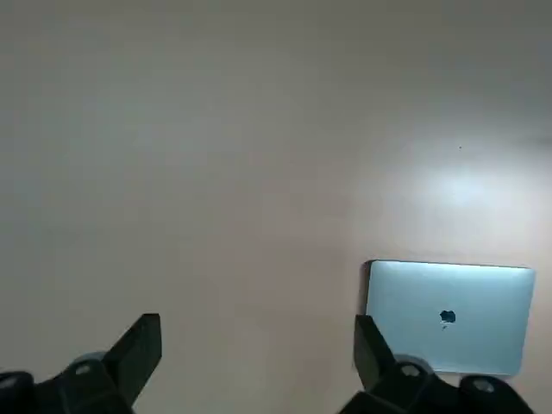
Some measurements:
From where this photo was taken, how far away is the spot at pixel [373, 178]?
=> Somewhere near 59.3 cm.
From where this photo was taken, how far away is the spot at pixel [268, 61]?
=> Somewhere near 56.8 cm.
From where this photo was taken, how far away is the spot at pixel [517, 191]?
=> Somewhere near 59.5 cm.
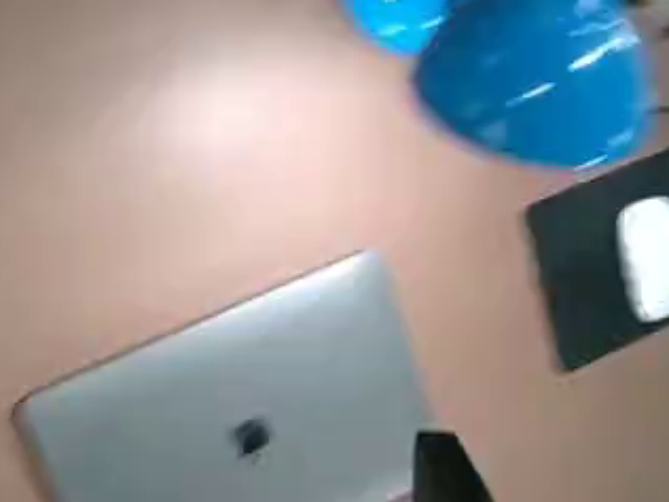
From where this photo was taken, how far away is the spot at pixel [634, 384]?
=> Somewhere near 81.9 cm.
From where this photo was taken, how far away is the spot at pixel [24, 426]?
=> Somewhere near 58.9 cm.
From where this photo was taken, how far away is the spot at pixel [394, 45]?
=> Somewhere near 66.3 cm.
